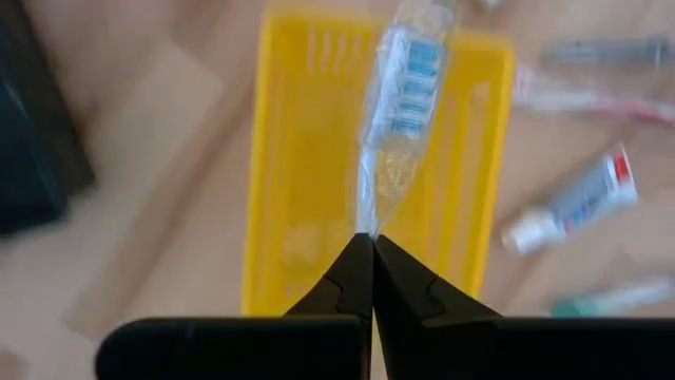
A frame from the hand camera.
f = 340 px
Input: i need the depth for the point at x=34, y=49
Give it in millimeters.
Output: Close to 174 millimeters.
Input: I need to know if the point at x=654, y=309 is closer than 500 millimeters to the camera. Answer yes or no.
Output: Yes
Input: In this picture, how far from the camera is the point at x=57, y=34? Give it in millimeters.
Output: I'd estimate 176 millimeters.
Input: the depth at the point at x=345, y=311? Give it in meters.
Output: Somewhere near 0.061 meters.
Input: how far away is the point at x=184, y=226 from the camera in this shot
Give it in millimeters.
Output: Maybe 199 millimeters.
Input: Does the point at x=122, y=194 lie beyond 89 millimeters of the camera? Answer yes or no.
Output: Yes
